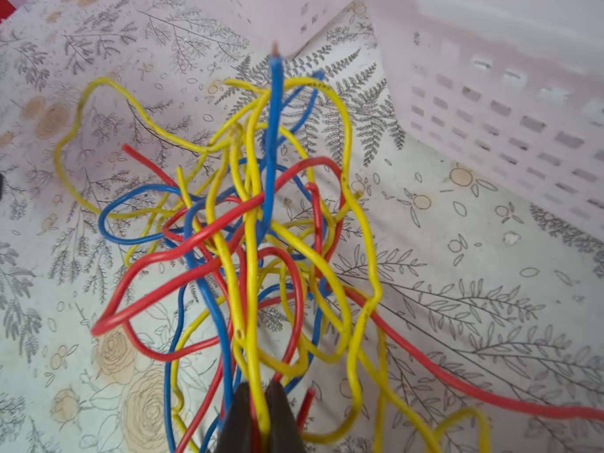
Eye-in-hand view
From this vantage point, how far off is point (565, 440)?
(A) 58 mm
(B) 125 mm
(C) 269 mm
(D) 580 mm
B
What's the 3D distance point (251, 75) to point (565, 440)?
(A) 1066 mm
(B) 251 mm
(C) 122 mm
(D) 518 mm
B
Point (193, 158): less than 150 mm from camera?
(A) Yes
(B) No
B
What depth would a depth sensor at the camera report for point (276, 53)?
(A) 108 mm
(B) 205 mm
(C) 390 mm
(D) 57 mm
B
Estimate how far from the lens point (452, 40) is.
(A) 100 mm
(B) 395 mm
(C) 50 mm
(D) 199 mm
A
